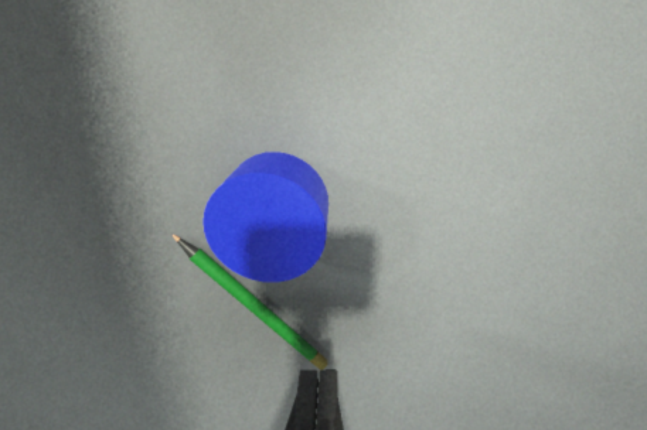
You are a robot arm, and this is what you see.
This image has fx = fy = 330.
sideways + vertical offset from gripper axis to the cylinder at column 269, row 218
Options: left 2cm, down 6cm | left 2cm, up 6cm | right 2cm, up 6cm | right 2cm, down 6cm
left 2cm, up 6cm
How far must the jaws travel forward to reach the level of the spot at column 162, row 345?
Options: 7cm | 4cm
7cm
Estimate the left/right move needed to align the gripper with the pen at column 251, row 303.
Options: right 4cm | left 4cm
left 4cm
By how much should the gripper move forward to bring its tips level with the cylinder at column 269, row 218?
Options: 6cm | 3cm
3cm
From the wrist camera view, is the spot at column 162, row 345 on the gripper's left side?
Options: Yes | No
Yes
